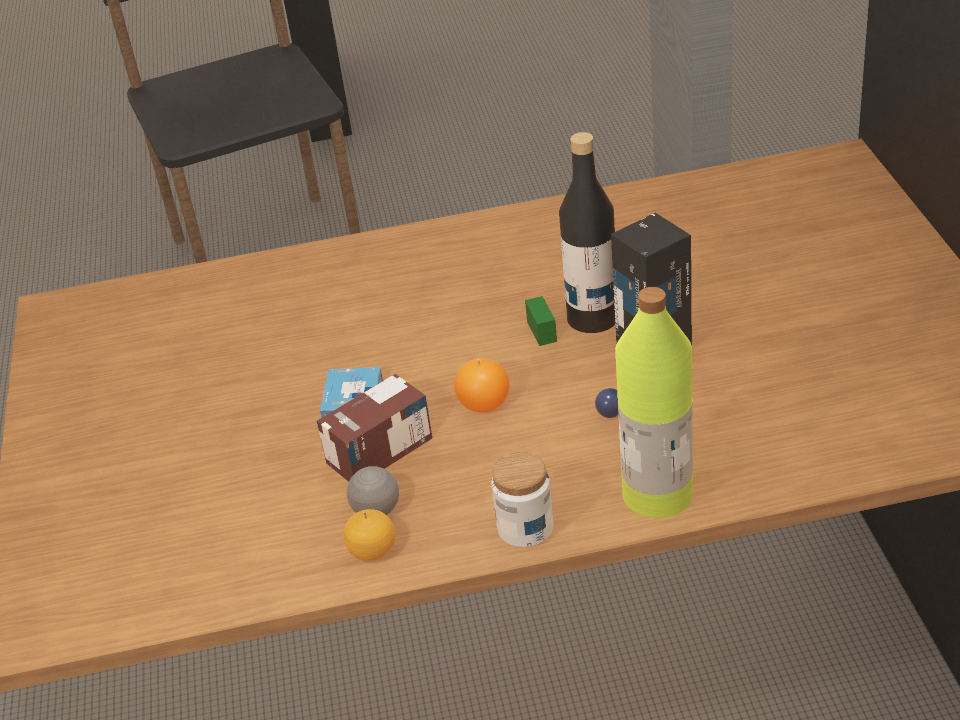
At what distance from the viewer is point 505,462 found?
1723 mm

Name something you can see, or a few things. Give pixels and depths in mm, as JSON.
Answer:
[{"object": "ball", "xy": [607, 403], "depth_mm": 1895}, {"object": "box", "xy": [375, 427], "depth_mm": 1839}]

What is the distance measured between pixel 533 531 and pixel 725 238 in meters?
0.703

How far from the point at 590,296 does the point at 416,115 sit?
2267mm

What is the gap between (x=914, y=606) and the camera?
258.9 centimetres

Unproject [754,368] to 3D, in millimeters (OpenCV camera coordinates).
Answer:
(378, 12, 1971)

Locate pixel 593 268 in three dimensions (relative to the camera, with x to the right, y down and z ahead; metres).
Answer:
(0.158, -0.127, 1.995)

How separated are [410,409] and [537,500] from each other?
25.1cm

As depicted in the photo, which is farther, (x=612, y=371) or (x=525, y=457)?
(x=612, y=371)

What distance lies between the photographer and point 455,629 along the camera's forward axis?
8.709ft

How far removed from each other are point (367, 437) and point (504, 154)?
2.234m

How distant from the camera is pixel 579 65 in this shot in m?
4.318

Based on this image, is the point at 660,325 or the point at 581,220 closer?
the point at 660,325

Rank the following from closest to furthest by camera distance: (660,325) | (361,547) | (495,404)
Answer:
(660,325), (361,547), (495,404)

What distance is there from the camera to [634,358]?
64.11 inches

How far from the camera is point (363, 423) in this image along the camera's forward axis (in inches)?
72.57

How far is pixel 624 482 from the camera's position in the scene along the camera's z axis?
177.1 cm

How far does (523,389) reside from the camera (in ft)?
6.512
